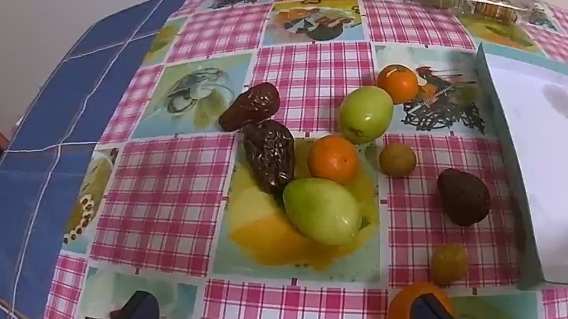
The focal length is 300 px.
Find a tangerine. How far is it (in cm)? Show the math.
Location: (332, 159)
Opposite edges: (309, 151), (357, 165)
Apparent span = √((357 - 309)² + (165 - 151)²) = 50 px
True span ≈ 3.4 cm
Depth = focal length · true span / apparent span = 300 · 3.4 / 50 = 20.4 cm
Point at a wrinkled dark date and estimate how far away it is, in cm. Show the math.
Location: (258, 103)
Opposite edges: (219, 117), (278, 95)
Apparent span = √((278 - 219)² + (117 - 95)²) = 63 px
True span ≈ 5.2 cm
Depth = focal length · true span / apparent span = 300 · 5.2 / 63 = 24.8 cm
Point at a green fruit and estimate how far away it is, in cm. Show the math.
Location: (319, 206)
Opposite edges: (283, 194), (361, 226)
Apparent span = √((361 - 283)² + (226 - 194)²) = 84 px
True span ≈ 5.3 cm
Depth = focal length · true span / apparent span = 300 · 5.3 / 84 = 18.9 cm
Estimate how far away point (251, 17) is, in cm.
33.5
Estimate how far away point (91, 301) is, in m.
0.207
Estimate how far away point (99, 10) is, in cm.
48.0
